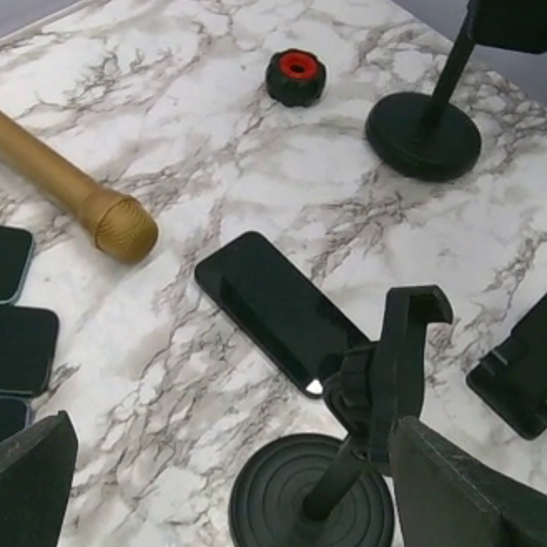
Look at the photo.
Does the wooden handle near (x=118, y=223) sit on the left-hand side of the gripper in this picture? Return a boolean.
True
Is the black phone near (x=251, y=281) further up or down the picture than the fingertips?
Up
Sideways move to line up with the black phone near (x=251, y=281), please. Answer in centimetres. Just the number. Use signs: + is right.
+0.1
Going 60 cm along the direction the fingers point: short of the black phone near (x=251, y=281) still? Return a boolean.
False
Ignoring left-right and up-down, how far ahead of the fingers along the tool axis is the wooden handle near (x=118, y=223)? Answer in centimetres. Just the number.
30.7
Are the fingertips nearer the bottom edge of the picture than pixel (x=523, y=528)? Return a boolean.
False
